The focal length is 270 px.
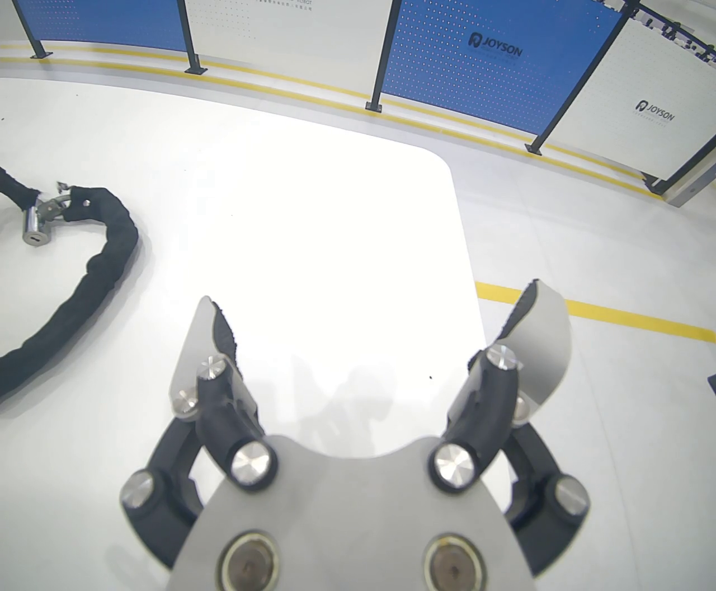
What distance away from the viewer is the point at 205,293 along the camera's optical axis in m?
0.229

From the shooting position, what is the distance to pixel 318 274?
0.262 meters

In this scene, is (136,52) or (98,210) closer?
(98,210)

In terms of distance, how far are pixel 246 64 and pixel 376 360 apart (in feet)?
9.311

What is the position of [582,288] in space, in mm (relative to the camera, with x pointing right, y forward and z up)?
(1228, 1411, -17)

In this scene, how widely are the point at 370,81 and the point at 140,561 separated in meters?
2.624

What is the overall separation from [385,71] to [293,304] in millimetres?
2407

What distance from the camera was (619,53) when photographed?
5.220 feet

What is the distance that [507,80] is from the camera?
1904mm

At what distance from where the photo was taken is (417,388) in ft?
0.721

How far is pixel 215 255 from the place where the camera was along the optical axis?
0.251m

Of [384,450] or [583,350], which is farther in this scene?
[583,350]

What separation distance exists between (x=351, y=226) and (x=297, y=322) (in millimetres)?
131

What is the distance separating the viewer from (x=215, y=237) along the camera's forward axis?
0.262 meters

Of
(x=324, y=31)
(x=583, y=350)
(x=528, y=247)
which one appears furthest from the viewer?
(x=324, y=31)

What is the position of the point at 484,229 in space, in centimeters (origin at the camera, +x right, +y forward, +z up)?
(73.8, 154.3, 32.2)

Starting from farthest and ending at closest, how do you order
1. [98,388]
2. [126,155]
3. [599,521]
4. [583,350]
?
[583,350]
[599,521]
[126,155]
[98,388]

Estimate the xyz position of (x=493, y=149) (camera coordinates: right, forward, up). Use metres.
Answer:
(1.111, 2.139, 1.108)

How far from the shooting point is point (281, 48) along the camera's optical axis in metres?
1.907

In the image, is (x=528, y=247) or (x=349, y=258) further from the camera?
(x=528, y=247)

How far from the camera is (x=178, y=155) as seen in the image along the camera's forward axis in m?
0.315

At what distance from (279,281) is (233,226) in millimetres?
82

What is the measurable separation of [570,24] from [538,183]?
3.359ft
